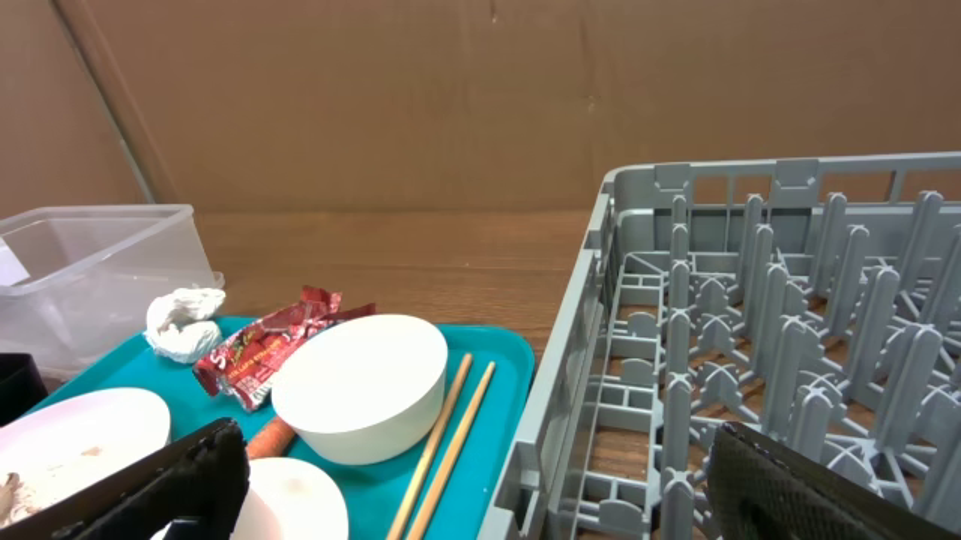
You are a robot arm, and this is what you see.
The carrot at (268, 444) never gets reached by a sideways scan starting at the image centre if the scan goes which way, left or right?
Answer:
Right.
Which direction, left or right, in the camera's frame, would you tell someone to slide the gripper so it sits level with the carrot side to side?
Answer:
Left.
